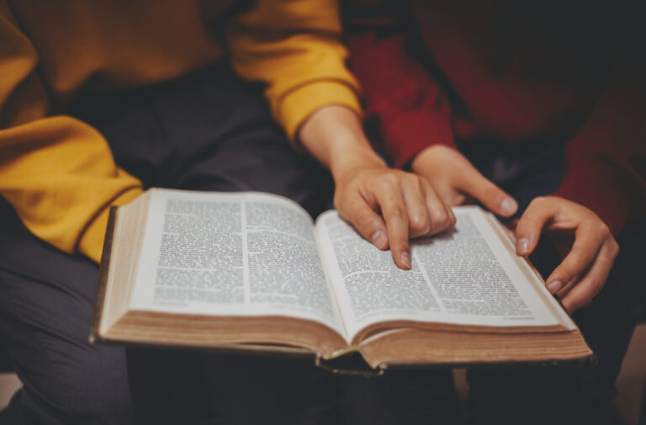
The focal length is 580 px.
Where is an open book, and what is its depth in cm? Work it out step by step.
Position in the image: (320, 286)
Endpoints: (104, 262), (565, 313)
Span in pixels = √((565 - 104)² + (313 - 262)²) = 464 px
True span ≈ 32.8 cm
Depth = focal length · true span / span in pixels = 580 · 32.8 / 464 = 41.0 cm
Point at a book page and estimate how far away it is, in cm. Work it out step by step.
Position in the image: (432, 278)
Endpoints: (326, 264), (545, 289)
Span in pixels = √((545 - 326)² + (289 - 264)²) = 220 px
True span ≈ 16.6 cm
Depth = focal length · true span / span in pixels = 580 · 16.6 / 220 = 43.8 cm
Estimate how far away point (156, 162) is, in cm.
58.5
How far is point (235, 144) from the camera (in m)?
0.621
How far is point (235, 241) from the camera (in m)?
0.448
